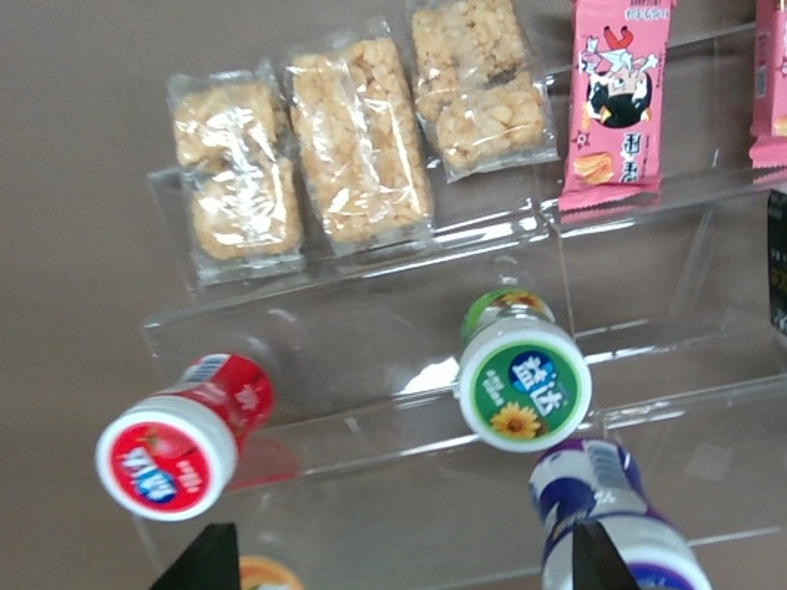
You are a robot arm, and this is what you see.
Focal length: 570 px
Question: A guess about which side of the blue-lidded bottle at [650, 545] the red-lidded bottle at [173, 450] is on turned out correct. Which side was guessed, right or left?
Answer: left

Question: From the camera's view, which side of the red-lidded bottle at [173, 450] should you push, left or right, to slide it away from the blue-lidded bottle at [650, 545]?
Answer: right

